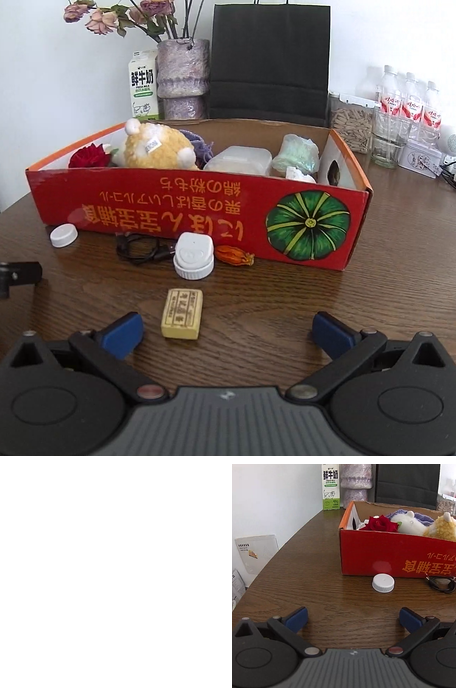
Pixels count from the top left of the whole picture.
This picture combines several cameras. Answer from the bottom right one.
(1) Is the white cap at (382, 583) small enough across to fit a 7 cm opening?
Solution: yep
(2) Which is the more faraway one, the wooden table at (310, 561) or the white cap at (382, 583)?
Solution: the wooden table
